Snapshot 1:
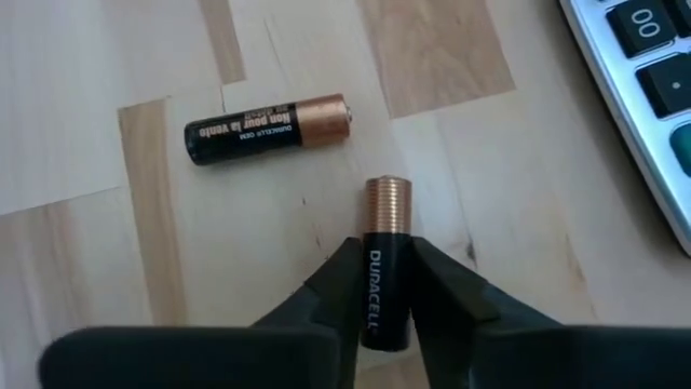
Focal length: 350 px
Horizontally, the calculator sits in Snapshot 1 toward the right.
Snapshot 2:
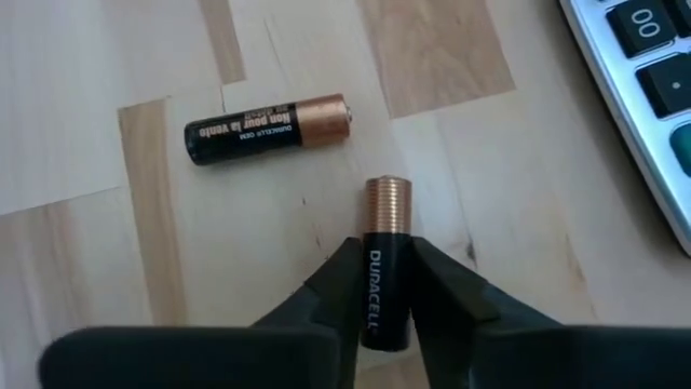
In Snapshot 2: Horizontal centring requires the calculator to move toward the left.
